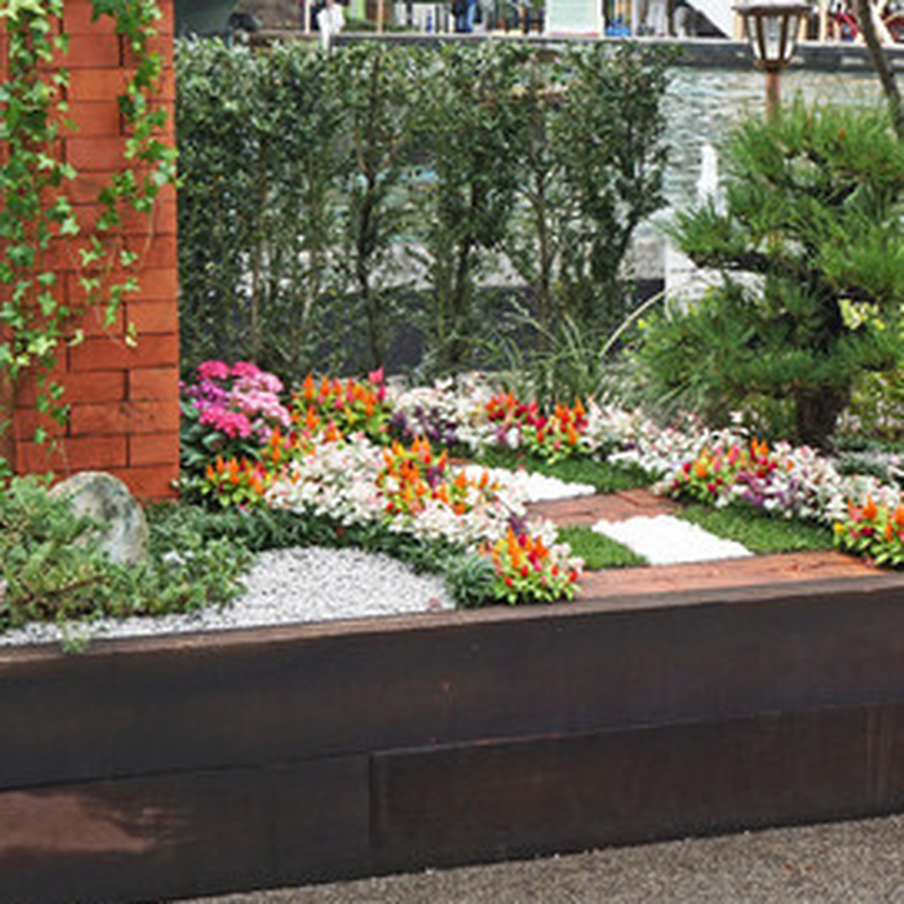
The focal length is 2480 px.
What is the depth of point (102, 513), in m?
6.039
